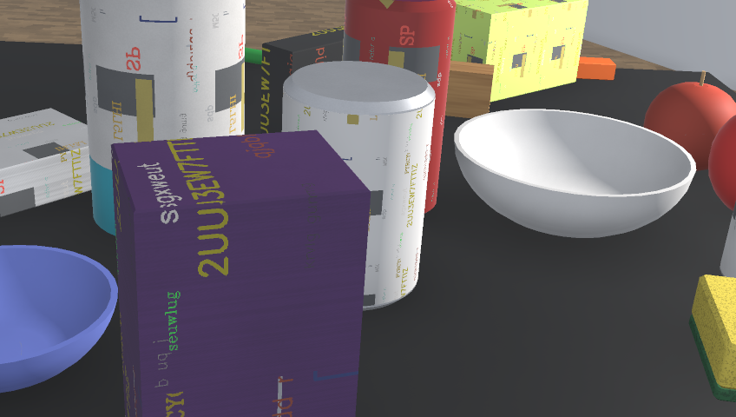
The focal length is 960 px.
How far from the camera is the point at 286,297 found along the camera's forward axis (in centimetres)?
31.9

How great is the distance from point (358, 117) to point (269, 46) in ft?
0.75

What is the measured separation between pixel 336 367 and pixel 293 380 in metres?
0.02

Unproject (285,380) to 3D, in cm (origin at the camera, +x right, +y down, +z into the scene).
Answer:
(-2.9, 6.0, 33.3)

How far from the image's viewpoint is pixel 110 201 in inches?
20.94

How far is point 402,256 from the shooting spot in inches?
18.71

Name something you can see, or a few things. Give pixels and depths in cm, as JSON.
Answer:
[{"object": "bowl", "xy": [573, 167], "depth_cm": 64.4}, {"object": "block", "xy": [469, 89], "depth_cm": 75.3}]

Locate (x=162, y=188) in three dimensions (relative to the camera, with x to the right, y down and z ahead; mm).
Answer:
(-65, -6, 303)

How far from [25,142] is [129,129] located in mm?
109

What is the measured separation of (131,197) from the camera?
296 mm

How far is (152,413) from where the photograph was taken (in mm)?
319

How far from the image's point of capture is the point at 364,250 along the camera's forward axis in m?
0.32

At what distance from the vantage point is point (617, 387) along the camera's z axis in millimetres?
435

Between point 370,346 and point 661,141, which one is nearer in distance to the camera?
point 370,346

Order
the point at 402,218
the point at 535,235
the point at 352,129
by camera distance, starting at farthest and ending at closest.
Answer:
the point at 535,235 > the point at 402,218 > the point at 352,129

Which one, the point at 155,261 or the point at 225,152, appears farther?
the point at 225,152

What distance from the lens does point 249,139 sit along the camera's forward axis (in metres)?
0.35

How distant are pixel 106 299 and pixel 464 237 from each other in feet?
0.73
